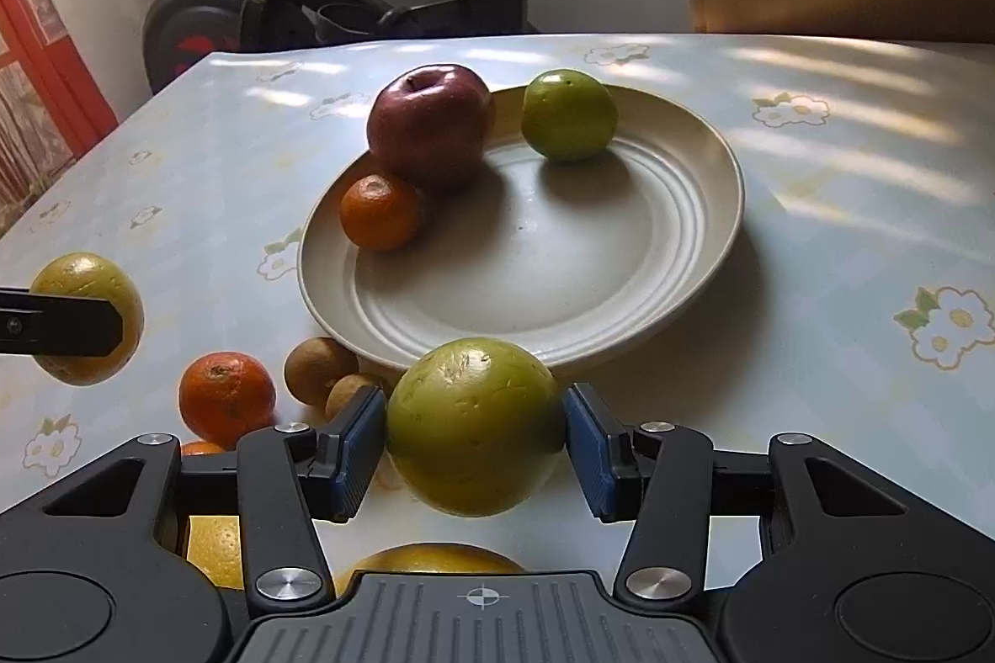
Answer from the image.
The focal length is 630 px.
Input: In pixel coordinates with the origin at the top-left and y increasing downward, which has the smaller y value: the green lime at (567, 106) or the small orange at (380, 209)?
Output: the green lime
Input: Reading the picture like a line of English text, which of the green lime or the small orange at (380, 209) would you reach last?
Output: the green lime
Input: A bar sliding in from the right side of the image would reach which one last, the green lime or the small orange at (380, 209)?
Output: the small orange
